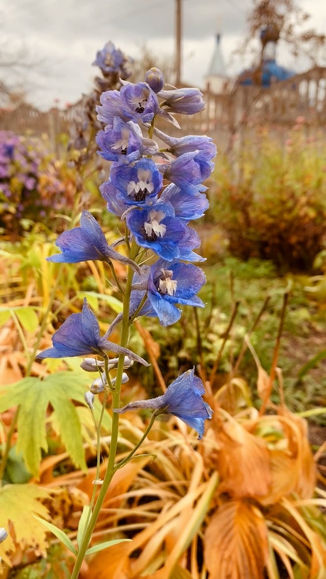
How far is the dried brown leaf at (x=242, y=462) from where the picture was taken?
A. 336 millimeters
B. 547 millimeters
C. 892 millimeters
B
Give me the range from the camera to the flower stalk at (x=147, y=250).
A. 584 millimeters
B. 321 millimeters
B
Please tell me the depth of the green stem at (x=137, y=444) as seen from the camera.
A. 311 millimeters
B. 171 millimeters
A
Okay, pixel (x=75, y=431) versus pixel (x=85, y=249): which one's closer to the camera?
A. pixel (x=75, y=431)
B. pixel (x=85, y=249)
B
Could you estimate how far pixel (x=180, y=396) is from the camera?
A. 629 millimeters
B. 1248 millimeters
C. 160 millimeters
D. 317 millimeters
D
Roughly how far is pixel (x=180, y=396) from the flower stalk at (x=147, y=250) in the actual scene?
A. 72 millimeters
B. 117 millimeters
A
Estimate, in the real 3D scene, the distance from the green stem at (x=137, y=444) to pixel (x=75, y=431).
A. 560 millimeters
B. 306 millimeters
C. 167 millimeters
C
